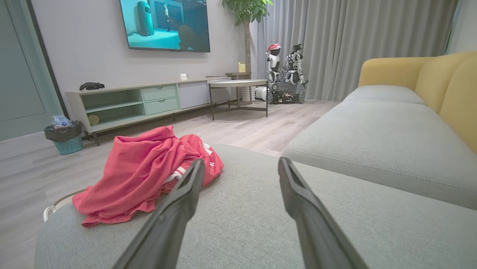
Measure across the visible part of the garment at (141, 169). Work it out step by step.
Physical span ~ 12.5 cm
Opposite edges: (125, 136), (155, 199)
Span in pixels = sqrt((155 - 125)**2 + (199 - 136)**2) = 70 px
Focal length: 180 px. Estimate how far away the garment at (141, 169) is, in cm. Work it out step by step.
Depth = focal length * physical span / span in pixels = 180 * 12.5 / 70 = 32.1 cm
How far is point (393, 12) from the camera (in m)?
2.532
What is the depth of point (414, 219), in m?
0.256
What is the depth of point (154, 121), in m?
2.451
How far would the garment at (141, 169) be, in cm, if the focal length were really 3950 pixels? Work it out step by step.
Depth = focal length * physical span / span in pixels = 3950 * 12.5 / 70 = 705.4 cm
